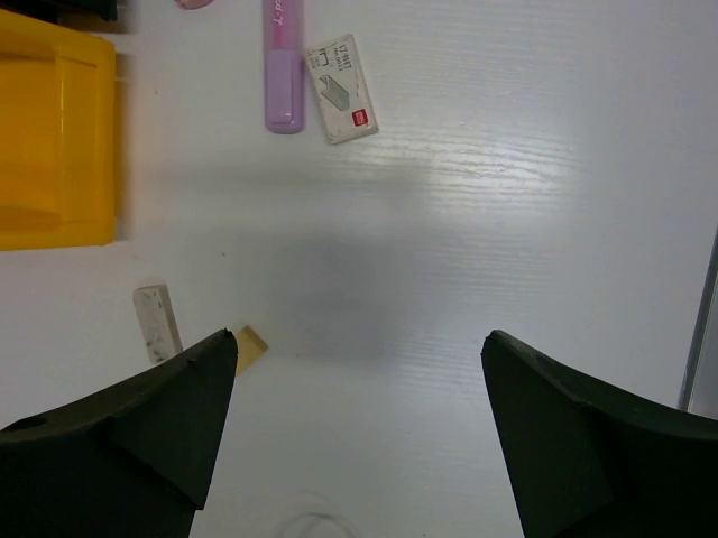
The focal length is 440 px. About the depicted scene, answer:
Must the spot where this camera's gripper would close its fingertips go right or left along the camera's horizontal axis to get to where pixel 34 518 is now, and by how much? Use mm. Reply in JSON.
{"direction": "left", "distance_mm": 42}

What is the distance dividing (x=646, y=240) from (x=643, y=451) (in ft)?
0.821

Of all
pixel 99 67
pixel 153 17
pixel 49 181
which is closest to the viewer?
pixel 99 67

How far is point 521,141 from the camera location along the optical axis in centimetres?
26.6

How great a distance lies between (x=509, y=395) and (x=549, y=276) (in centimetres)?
18.0

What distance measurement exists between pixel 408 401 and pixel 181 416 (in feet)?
0.735

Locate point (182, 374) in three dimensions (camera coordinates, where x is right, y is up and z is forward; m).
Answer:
(-0.043, -0.024, 0.103)

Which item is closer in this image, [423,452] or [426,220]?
[426,220]

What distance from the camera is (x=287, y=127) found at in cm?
26.6

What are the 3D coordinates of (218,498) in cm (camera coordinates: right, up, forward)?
(-11.5, -17.2, 33.7)

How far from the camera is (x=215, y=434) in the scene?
4.98 inches

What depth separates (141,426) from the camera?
0.277 feet

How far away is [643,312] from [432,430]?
16.0 centimetres

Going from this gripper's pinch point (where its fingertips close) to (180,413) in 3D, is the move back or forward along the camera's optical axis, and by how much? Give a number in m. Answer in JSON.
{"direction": "back", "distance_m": 0.047}

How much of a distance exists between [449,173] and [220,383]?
0.643 feet

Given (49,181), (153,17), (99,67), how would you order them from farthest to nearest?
(49,181)
(153,17)
(99,67)

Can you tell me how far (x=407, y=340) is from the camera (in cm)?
29.8

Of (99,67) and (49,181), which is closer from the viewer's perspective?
(99,67)

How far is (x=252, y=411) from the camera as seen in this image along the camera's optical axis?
1.045 ft

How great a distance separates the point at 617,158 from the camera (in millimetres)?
263

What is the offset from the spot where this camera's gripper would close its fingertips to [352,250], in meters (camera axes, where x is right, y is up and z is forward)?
(-0.007, 0.037, 0.139)

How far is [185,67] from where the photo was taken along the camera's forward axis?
0.274m

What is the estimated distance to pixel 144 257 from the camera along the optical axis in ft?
0.990

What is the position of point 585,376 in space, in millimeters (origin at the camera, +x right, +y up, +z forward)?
(50, -23, 101)

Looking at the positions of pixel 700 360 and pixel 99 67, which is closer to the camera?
pixel 99 67

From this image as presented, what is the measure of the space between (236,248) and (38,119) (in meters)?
0.154

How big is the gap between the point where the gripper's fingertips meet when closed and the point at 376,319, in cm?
14.8
